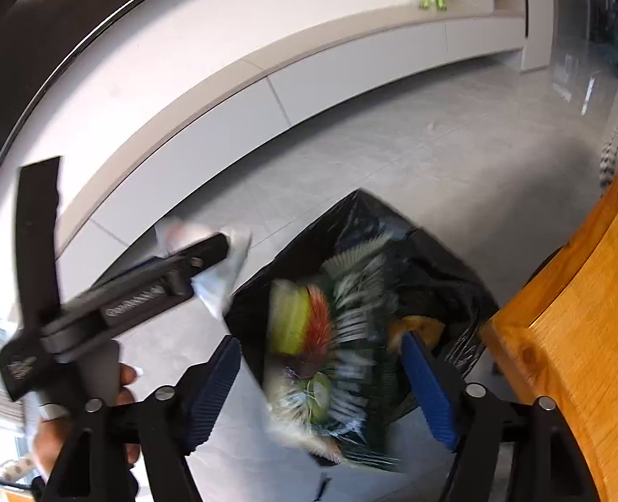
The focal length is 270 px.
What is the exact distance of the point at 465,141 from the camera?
0.701m

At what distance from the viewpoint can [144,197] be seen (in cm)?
66.8

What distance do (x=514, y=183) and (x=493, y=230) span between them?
0.629ft

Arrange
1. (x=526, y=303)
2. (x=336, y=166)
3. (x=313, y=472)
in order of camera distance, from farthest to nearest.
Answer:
(x=336, y=166) > (x=313, y=472) > (x=526, y=303)

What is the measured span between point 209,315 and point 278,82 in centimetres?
65.5

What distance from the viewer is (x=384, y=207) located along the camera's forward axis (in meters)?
0.424

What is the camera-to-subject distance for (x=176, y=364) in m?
0.684

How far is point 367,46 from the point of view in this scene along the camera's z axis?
58.4 cm

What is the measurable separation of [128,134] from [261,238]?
24.24 inches

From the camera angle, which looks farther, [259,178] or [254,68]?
[259,178]

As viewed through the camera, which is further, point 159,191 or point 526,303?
point 159,191

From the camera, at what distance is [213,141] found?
646mm

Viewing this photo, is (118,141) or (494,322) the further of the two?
(118,141)

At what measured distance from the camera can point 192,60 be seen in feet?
2.109

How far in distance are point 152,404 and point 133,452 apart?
108mm

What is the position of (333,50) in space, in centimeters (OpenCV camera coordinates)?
(5.6, -53.0, 56.6)

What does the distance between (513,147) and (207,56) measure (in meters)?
1.015

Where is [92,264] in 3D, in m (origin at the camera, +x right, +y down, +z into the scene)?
(-0.766, 0.032, 0.729)

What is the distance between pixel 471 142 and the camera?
0.692m

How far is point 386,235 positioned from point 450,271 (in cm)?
11.7

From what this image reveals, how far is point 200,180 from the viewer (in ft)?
2.367

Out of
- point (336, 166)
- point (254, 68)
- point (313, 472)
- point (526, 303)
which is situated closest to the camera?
point (526, 303)

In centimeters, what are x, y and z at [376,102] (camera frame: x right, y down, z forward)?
(25.3, -57.8, 91.1)
